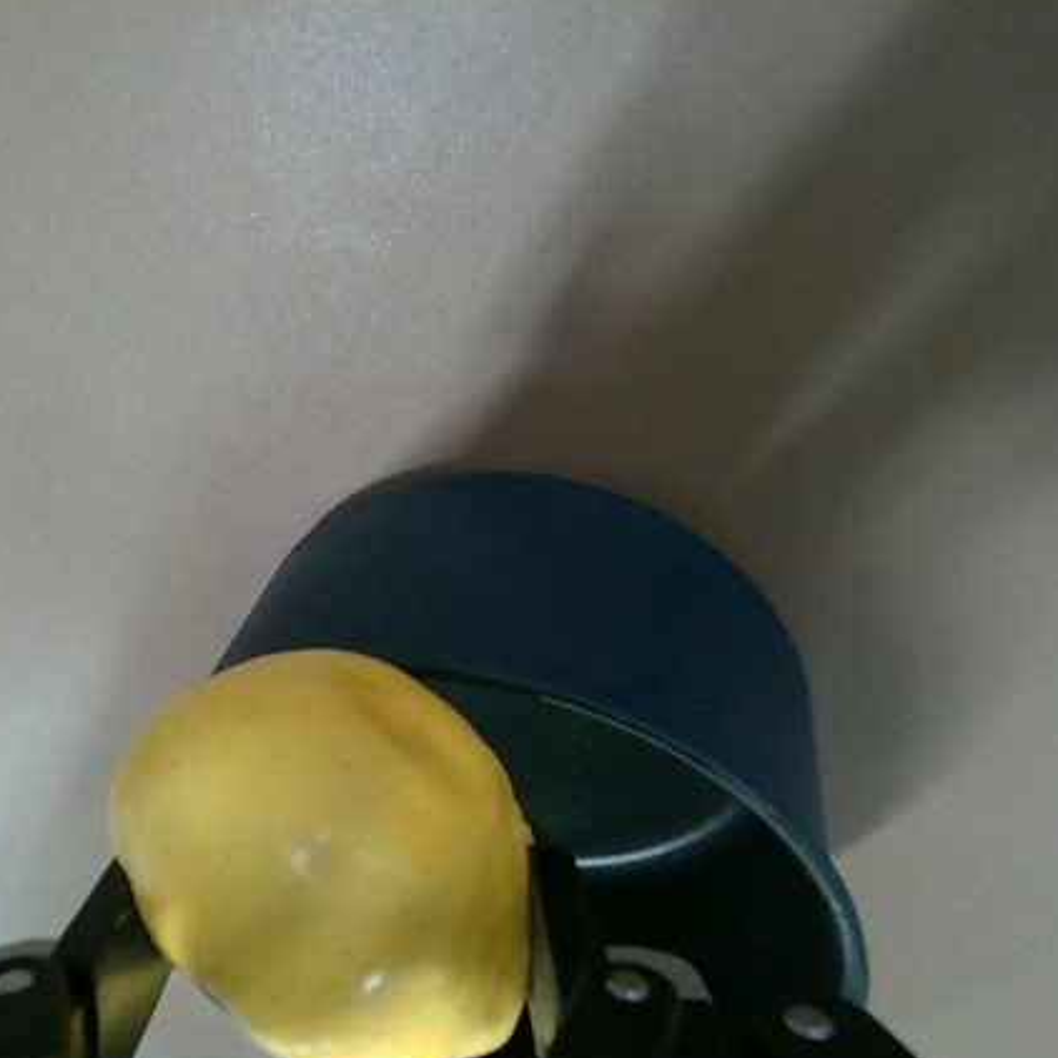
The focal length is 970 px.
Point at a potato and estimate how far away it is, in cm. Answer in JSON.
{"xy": [324, 858], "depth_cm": 11.9}
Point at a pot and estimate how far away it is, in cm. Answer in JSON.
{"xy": [612, 688], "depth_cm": 18.3}
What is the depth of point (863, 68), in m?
0.177
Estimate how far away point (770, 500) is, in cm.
22.9
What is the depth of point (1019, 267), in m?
0.188
